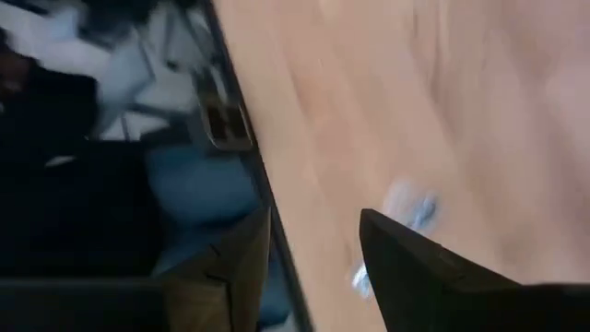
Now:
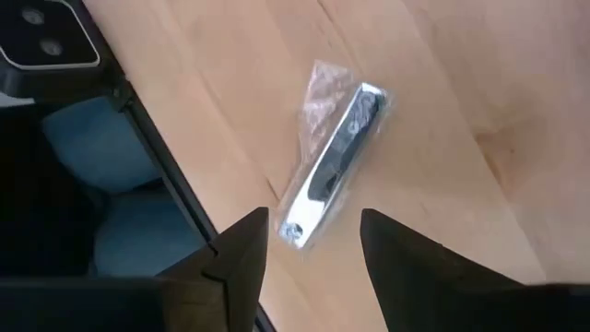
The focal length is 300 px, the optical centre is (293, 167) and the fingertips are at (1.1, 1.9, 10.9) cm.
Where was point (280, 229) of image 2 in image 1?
[353, 280]
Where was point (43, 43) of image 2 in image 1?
[226, 131]
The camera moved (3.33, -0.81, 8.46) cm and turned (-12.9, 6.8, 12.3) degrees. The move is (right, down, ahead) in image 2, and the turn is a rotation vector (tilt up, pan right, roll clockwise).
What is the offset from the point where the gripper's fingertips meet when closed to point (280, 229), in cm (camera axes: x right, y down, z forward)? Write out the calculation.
Same point in image 1: (353, 280)
Lens distortion: small
Corrected for the turn = (353, 280) rotated by (12.9, -6.8, -12.3) degrees = (329, 196)
Disparity in x = 329 - 280 = 49 px
Pixels from centre = 329 - 293 = 36 px
Depth = (focal length * move right - pixels from centre * move ahead) / disparity = (300 * 3.33 - 36 * 8.46) / 49 = (999 - 304.56) / 49 = 694.44 / 49 = 14.2 cm
Right of the camera = (x - centre x) * depth / focal length = (280 - 293) * 14.2 / 300 = -0.6 cm
Down from the camera = (y - centre y) * depth / focal length = (229 - 167) * 14.2 / 300 = 2.9 cm
From the fingertips = (right, down, depth) - fingertips = (-0.6, 2.9, 14.2) - (1.1, 1.9, 10.9) = (-1.7, 1.0, 3.3) cm
Between the fingers? no
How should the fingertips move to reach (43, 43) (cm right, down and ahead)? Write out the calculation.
Same point in image 1: (226, 131)
Lens distortion: small
Corrected for the turn = (226, 131) rotated by (12.9, -6.8, -12.3) degrees = (169, 78)
Disparity in x = 169 - 43 = 126 px
Pixels from centre = 169 - 293 = -124 px
Depth = (focal length * move right - pixels from centre * move ahead) / disparity = (300 * 3.33 - (-124) * 8.46) / 126 = (999 - (-1049.04)) / 126 = 2048.04 / 126 = 16.3 cm
Right of the camera = (x - centre x) * depth / focal length = (43 - 293) * 16.3 / 300 = -13.6 cm
Down from the camera = (y - centre y) * depth / focal length = (43 - 167) * 16.3 / 300 = -6.7 cm
From the fingertips = (right, down, depth) - fingertips = (-13.6, -6.7, 16.3) - (1.1, 1.9, 10.9) = (-14.7, -8.6, 5.4) cm
Between the fingers? no
